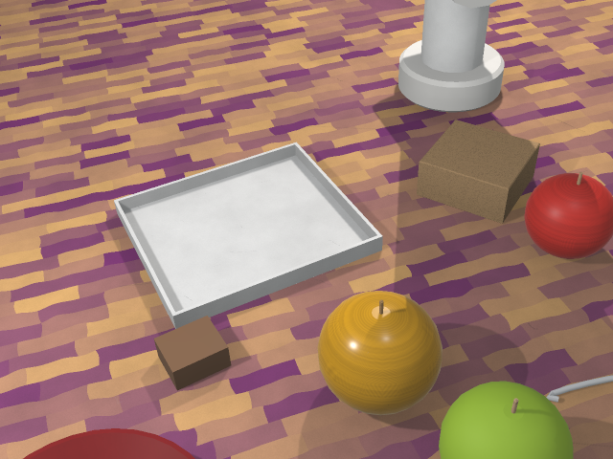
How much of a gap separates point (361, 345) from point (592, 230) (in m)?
0.218

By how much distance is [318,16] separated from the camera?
0.936m

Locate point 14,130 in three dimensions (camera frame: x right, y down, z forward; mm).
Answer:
(-301, -102, 759)

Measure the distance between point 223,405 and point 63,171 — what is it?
1.064 feet

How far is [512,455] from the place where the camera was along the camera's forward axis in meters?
0.385

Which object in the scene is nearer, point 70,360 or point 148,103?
point 70,360

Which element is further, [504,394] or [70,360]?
[70,360]

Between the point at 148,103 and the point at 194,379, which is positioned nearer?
the point at 194,379

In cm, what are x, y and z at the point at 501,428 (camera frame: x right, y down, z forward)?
(10.4, 10.6, 39.2)

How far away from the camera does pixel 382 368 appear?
43.4 centimetres

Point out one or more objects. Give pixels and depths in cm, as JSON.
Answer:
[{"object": "tray", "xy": [243, 231], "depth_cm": 61.9}, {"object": "box", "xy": [477, 170], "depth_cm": 61.5}, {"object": "block", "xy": [192, 352], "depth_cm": 50.0}]

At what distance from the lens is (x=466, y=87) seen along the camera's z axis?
0.731 meters

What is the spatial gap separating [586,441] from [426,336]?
0.403ft

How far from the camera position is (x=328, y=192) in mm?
655

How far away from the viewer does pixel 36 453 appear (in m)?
0.442

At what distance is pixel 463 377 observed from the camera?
50.0cm

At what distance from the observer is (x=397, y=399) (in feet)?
1.450

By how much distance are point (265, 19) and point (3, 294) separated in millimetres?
514
